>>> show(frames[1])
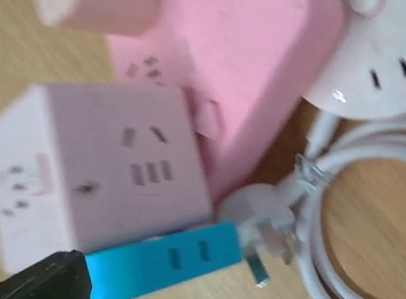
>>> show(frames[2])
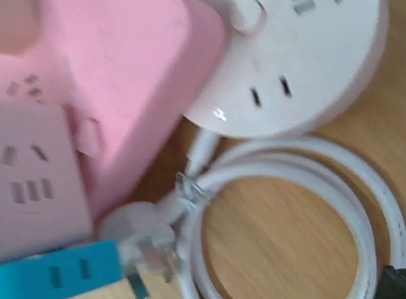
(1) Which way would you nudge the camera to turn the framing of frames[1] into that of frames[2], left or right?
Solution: Right.
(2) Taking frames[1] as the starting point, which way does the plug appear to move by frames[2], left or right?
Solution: Left.
